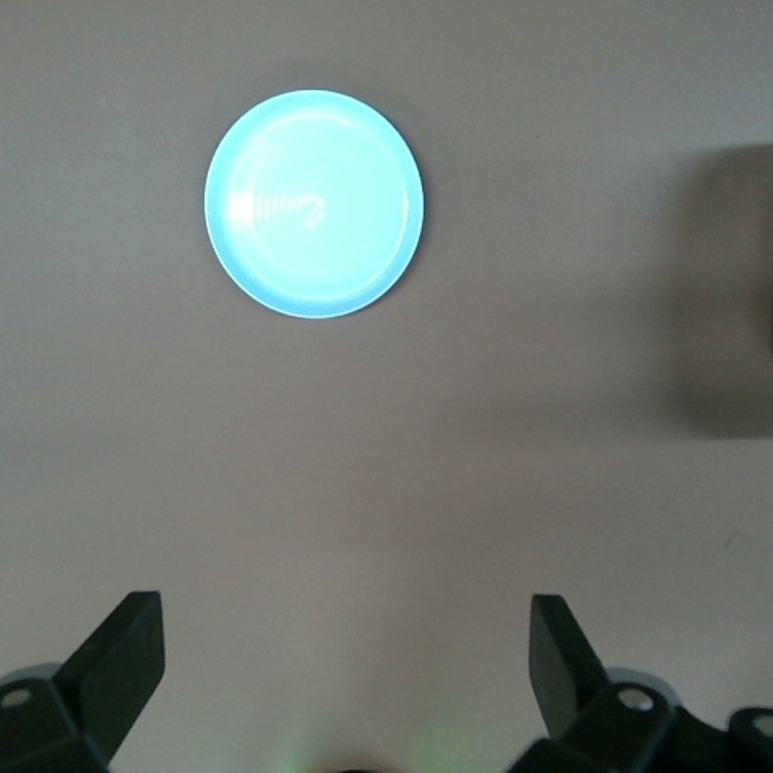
sideways move to the blue plate at (313, 189): 5.1cm left
forward fingertip travel left to the blue plate at (313, 189): 38.5cm
